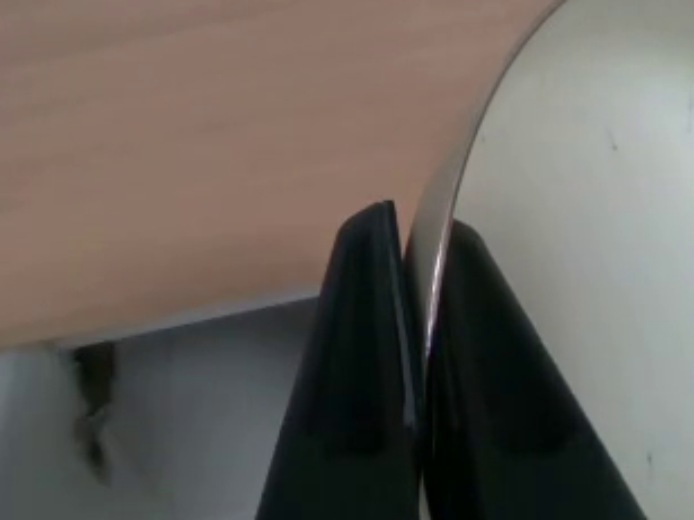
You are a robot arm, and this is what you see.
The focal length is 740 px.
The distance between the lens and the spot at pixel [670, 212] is 16.4 cm.
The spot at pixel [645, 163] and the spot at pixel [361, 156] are 27.8 cm apart.
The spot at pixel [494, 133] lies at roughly 14.3 cm from the camera.
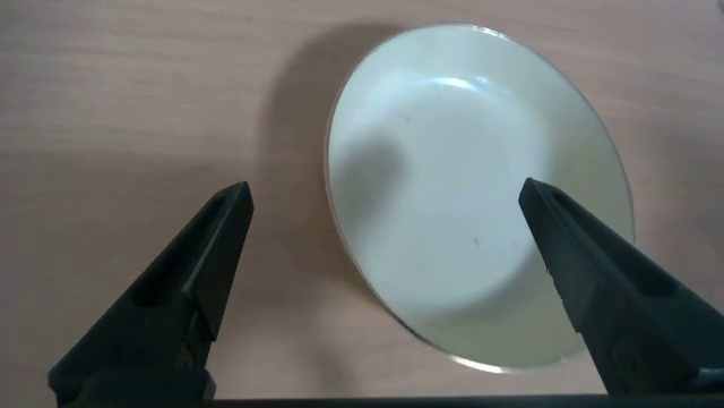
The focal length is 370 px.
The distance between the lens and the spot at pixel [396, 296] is 14.6 cm.
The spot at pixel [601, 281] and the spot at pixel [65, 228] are 15.6 cm apart.
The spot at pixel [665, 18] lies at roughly 25.5 cm from the camera.
